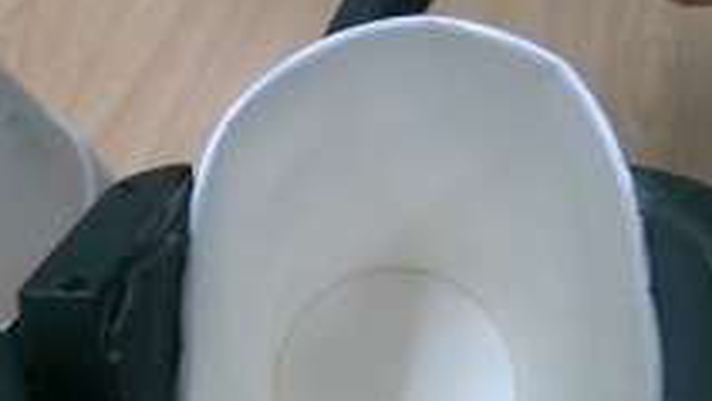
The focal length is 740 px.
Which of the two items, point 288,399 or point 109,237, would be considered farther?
point 288,399

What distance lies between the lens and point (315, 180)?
0.373ft

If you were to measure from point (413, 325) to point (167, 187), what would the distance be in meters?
0.058

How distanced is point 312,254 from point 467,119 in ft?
0.122

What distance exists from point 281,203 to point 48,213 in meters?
0.072

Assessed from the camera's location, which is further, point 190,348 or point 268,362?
point 268,362

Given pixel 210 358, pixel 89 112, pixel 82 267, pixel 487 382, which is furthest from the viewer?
pixel 89 112

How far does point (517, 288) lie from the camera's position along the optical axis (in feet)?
0.401

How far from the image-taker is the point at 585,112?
99 mm

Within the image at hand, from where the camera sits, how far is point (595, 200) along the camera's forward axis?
3.95 inches

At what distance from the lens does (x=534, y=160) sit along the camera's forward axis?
10.8cm

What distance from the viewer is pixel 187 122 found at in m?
0.304

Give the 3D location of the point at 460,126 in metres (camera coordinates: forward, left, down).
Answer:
(0.110, -0.016, -0.011)

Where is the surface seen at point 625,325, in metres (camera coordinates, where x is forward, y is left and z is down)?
(0.094, -0.035, 0.016)

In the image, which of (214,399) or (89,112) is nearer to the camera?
(214,399)

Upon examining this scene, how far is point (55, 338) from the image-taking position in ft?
0.236

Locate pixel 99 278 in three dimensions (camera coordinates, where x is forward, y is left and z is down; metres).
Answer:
(0.074, 0.026, 0.008)

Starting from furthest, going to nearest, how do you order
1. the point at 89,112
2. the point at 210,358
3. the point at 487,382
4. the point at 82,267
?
the point at 89,112 > the point at 487,382 > the point at 210,358 > the point at 82,267

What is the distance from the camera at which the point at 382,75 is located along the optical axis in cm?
10.4

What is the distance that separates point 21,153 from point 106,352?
91 mm

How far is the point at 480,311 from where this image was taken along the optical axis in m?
0.133

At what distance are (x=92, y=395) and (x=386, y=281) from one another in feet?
0.239

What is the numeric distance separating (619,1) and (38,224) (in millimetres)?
262
